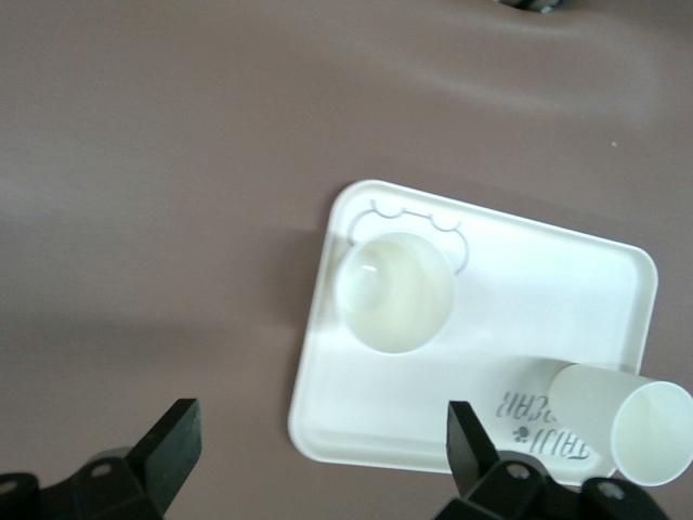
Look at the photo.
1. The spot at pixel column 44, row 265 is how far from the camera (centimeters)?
28.4 cm
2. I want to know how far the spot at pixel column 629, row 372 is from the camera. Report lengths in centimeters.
38.6 cm
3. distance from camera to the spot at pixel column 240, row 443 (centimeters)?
31.6 cm
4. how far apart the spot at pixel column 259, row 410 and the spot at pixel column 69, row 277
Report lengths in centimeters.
16.3 cm
